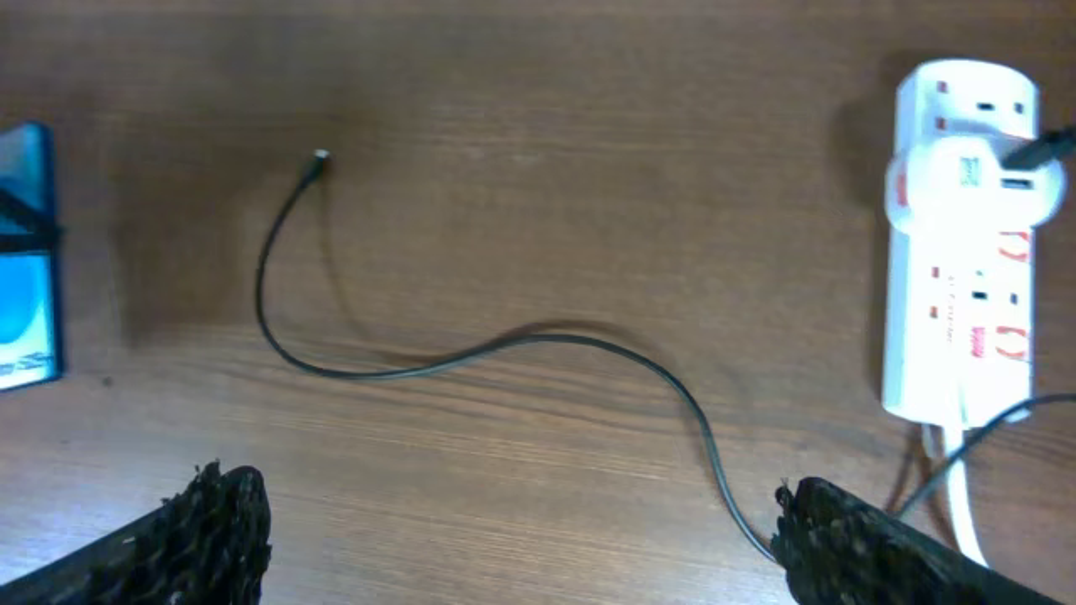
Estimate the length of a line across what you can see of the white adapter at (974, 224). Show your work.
Physical size ~ 20.7 cm
Opposite edges: (971, 428), (977, 63)
Apparent size = sqrt((977 - 971)**2 + (428 - 63)**2) = 365 px
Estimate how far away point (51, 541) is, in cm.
36.8
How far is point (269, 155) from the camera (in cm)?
38.8
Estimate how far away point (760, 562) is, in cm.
31.4
